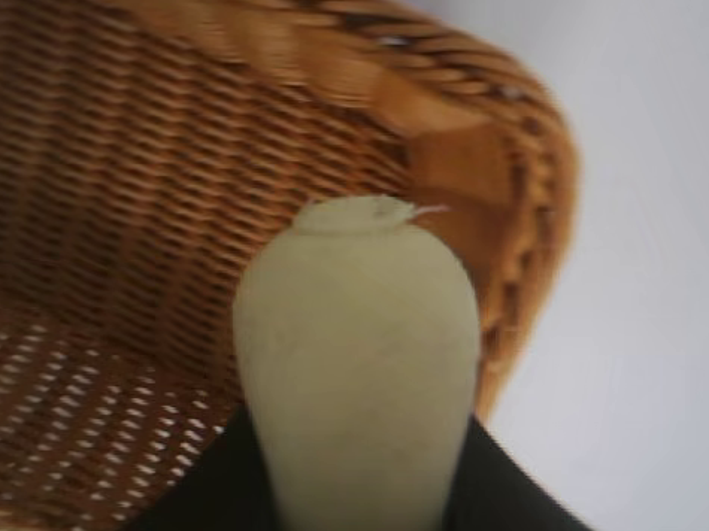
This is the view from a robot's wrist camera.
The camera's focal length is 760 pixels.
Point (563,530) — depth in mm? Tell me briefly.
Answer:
About 77 millimetres.
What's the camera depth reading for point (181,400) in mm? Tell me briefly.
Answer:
Roughly 288 millimetres from the viewpoint.
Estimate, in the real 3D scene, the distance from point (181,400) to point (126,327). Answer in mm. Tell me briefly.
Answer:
Roughly 34 millimetres in a straight line.
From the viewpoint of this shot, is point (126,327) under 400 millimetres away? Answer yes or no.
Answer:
Yes
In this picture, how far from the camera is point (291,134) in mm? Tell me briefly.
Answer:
I'd say 267 millimetres.
